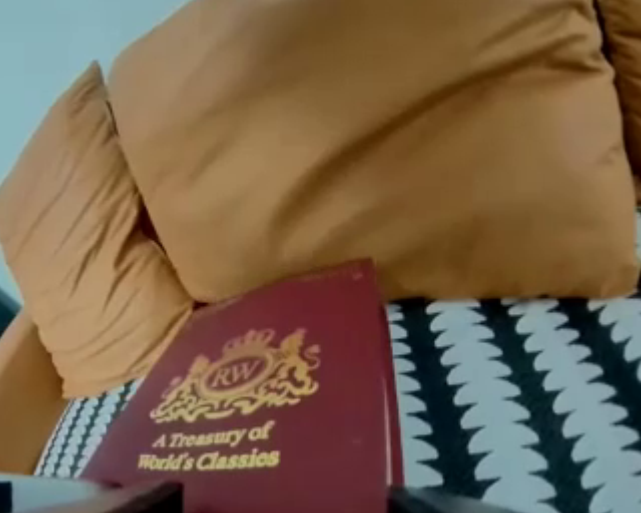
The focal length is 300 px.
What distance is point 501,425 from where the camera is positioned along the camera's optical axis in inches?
6.20

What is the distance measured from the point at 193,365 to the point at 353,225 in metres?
0.15

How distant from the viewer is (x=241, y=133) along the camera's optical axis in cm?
24.0

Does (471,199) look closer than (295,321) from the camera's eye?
No

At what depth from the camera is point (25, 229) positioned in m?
0.34

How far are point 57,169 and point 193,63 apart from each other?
271 millimetres

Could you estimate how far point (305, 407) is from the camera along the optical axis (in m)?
0.10

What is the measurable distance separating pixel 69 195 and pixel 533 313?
0.54m

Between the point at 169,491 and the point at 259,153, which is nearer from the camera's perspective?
the point at 169,491

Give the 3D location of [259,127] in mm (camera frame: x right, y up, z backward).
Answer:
(-45, 101, -232)

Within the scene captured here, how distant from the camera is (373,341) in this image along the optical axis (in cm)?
11.5

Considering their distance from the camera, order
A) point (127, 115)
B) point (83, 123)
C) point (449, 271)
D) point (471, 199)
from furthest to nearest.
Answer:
point (83, 123) → point (127, 115) → point (449, 271) → point (471, 199)

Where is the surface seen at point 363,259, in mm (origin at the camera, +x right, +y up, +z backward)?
(33, -2, -237)

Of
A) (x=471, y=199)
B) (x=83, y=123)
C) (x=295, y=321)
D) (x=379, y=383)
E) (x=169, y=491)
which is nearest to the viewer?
(x=169, y=491)

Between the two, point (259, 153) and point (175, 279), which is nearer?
point (259, 153)

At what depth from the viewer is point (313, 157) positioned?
22.0cm

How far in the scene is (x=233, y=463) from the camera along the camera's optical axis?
0.08 meters

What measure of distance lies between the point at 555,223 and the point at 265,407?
21.5cm

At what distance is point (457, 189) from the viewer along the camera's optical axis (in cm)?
20.0

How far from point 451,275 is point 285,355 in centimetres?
16.3

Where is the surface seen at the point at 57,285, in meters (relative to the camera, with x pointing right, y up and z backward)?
(-0.368, -0.020, -0.336)

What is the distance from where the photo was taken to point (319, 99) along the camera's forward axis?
20.8cm

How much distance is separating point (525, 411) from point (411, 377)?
82 mm
